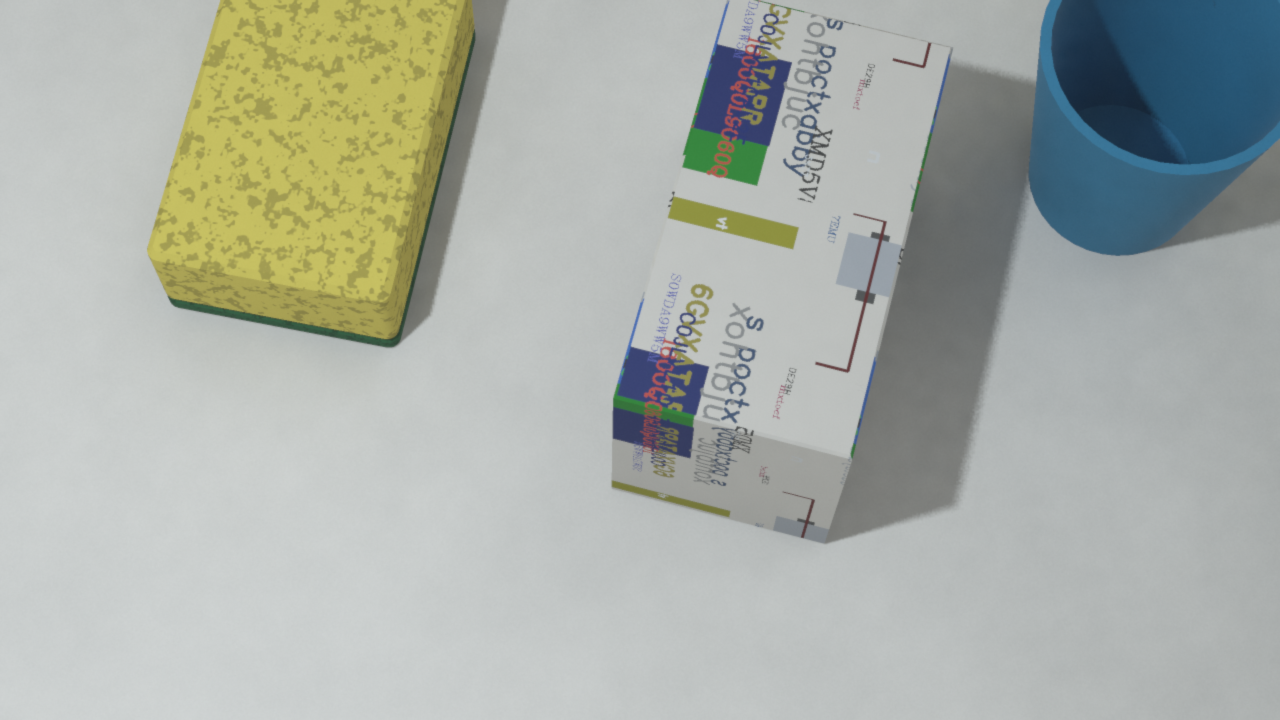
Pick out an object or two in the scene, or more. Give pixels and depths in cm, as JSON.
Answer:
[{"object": "cup", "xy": [1151, 109], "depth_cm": 69.0}]

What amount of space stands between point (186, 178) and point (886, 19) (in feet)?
0.716

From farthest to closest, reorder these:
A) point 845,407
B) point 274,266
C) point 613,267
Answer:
point 613,267
point 274,266
point 845,407

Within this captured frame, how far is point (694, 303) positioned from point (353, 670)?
0.143 meters

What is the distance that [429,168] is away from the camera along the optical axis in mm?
660

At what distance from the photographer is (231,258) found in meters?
0.635

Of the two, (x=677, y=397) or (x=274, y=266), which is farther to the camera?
(x=274, y=266)

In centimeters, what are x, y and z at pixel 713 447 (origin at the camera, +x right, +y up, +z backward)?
(1.9, -2.3, -59.6)

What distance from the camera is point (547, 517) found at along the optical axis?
2.134 feet

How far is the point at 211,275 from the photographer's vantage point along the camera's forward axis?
0.639 meters

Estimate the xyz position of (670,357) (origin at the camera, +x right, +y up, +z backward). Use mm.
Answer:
(8, 1, -584)

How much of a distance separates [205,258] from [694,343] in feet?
0.472

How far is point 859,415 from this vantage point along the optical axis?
0.580 m

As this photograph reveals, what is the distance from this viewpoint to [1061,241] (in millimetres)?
682

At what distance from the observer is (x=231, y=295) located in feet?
2.135

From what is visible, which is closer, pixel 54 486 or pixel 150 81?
pixel 54 486

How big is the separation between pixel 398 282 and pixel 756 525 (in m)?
0.121

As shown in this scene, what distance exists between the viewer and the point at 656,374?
0.583 m
